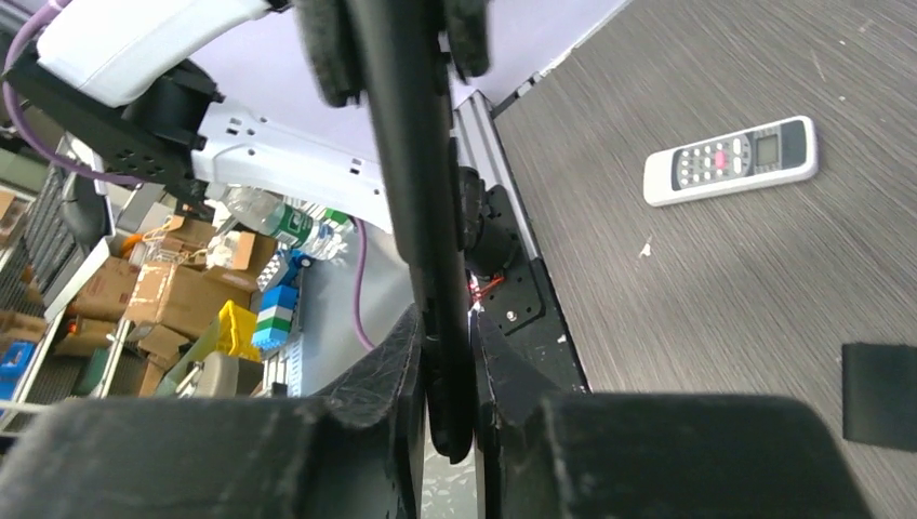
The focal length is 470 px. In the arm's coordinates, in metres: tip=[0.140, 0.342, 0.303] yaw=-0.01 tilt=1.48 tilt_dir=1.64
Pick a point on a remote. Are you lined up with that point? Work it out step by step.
Remote: pixel (766, 156)
Where the gripper would land, going straight down: (724, 448)
Offset right in the image ≈ 0.097 m
Offset up in the image ≈ 0.207 m
Image right, in the arm's axes = (cos(yaw), sin(yaw)) = (cos(-0.01), sin(-0.01)) = (1.000, -0.010)
Image up, in the arm's axes = (-sin(yaw), cos(yaw)) = (0.010, 1.000)
Move = offset right * image right + offset up * image up = 0.097 * (1.000, -0.010) + 0.207 * (0.010, 1.000) = (0.099, 0.206) m
Goal = tip + move = (0.140, 0.342) + (0.099, 0.206) = (0.239, 0.548) m
Length of the move = sqrt(0.099^2 + 0.206^2) = 0.229 m
Lined up (within 0.02 m)? 0.229 >= 0.02, so no
